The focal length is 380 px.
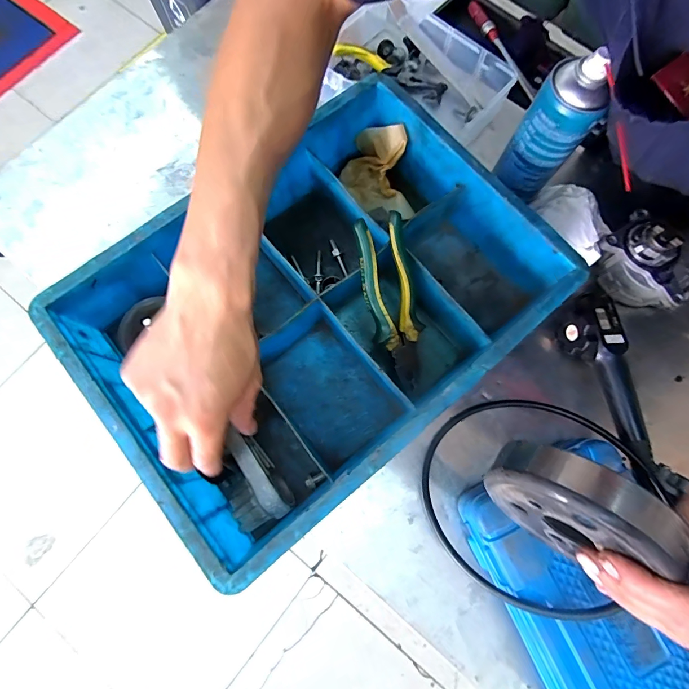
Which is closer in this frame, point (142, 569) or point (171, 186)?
point (171, 186)

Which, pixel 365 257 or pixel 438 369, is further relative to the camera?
pixel 438 369

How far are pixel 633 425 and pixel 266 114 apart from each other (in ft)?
1.416

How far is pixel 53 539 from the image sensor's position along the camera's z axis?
3.670ft

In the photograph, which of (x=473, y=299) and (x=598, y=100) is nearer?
(x=598, y=100)

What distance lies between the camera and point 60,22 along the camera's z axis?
1.633 meters

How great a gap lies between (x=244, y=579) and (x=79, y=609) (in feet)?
3.962

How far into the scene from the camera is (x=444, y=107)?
52.6 centimetres

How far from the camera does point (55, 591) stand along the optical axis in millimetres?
1085

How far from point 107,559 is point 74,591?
0.120 meters

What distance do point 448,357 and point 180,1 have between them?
1503 millimetres

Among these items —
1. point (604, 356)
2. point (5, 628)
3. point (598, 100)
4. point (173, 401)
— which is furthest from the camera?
point (5, 628)

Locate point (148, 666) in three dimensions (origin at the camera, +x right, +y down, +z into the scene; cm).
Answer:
(-55.1, 90.4, 106.1)

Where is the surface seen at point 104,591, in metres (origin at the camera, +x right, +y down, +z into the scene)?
(-0.702, 0.723, 1.106)

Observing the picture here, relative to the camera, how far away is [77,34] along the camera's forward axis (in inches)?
63.65

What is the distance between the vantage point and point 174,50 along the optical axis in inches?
21.82

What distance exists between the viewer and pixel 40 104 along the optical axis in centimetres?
152.5

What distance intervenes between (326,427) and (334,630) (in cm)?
100.7

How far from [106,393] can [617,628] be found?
478mm

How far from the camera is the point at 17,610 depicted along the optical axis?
106.6cm

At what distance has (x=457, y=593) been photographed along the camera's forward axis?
1.240ft

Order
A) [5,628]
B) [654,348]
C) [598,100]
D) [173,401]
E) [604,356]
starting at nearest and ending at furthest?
[173,401], [598,100], [604,356], [654,348], [5,628]

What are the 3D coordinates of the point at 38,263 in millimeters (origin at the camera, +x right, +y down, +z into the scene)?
(-367, -97, 454)
